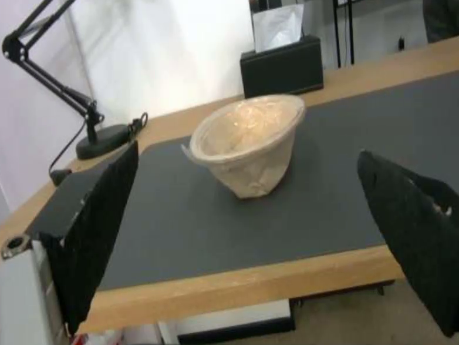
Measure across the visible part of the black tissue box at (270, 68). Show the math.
True span ≈ 19.5 cm
Endpoints: (241, 72), (322, 61)
Apparent span = √((322 - 241)² + (72 - 61)²) = 82 px
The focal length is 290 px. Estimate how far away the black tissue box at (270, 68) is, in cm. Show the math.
Distance = focal length · true span / apparent span = 290 · 19.5 / 82 = 69.0 cm
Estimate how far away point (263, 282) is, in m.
0.278
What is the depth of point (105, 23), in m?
0.837
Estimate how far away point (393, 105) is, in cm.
50.4
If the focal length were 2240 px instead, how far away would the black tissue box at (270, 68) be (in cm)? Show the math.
Distance = focal length · true span / apparent span = 2240 · 19.5 / 82 = 532.7 cm
